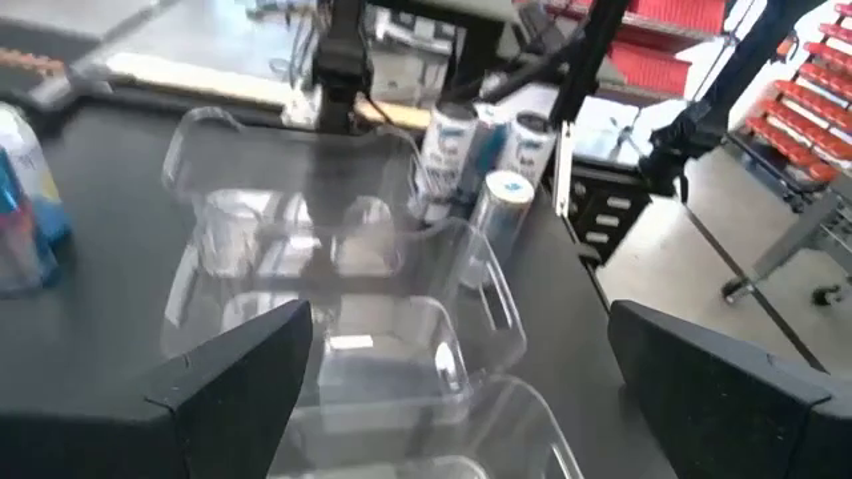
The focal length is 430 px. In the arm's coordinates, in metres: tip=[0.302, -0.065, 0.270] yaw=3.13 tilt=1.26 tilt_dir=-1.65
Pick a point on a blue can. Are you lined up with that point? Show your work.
Blue can: at (28, 261)
Going straight down, the gripper lands: below the image
Offset right in the image ≈ -0.318 m
Offset up in the image ≈ 0.207 m
Image right, in the arm's axes = (cos(yaw), sin(yaw)) = (cos(3.13), sin(3.13)) = (-1.000, 0.012)
Image up, in the arm's axes = (-sin(yaw), cos(yaw)) = (-0.012, -1.000)
Move = offset right × image right + offset up × image up = -0.318 × (-1.000, 0.012) + 0.207 × (-0.012, -1.000) = (0.316, -0.211) m
New position = tip + move = (0.302, -0.065) + (0.316, -0.211) = (0.618, -0.276) m
Length of the move = √(0.316² + (-0.211)²) = 0.380 m
Lined up (within 0.02 m)? 0.380 ≥ 0.02, so no
